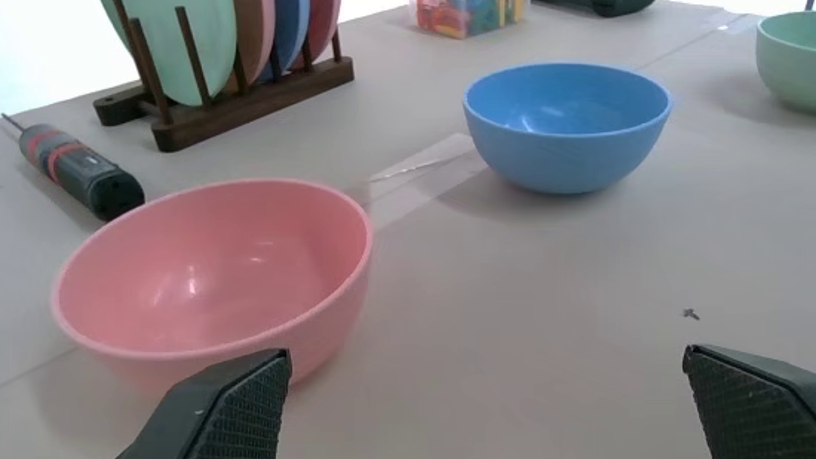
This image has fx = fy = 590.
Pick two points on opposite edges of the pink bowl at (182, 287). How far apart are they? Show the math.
Real span ≈ 13.5 cm
Edge pixels: (50, 298), (368, 274)
Span in the image = sqrt((368 - 50)^2 + (298 - 274)^2) = 319 px
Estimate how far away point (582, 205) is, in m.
0.37
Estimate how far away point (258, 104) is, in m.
0.51
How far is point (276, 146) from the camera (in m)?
0.46
